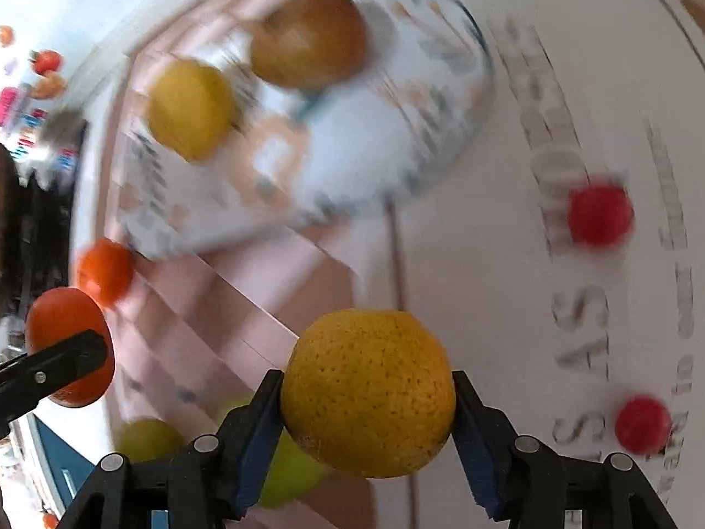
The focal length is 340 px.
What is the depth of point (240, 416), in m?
0.083
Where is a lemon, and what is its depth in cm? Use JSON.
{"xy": [368, 397], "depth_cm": 8.3}
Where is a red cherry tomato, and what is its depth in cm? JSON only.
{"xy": [601, 210], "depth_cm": 11.5}
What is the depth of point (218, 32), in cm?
22.4
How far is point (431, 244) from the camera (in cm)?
15.9
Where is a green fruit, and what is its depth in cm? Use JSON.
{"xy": [142, 439], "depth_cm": 18.7}
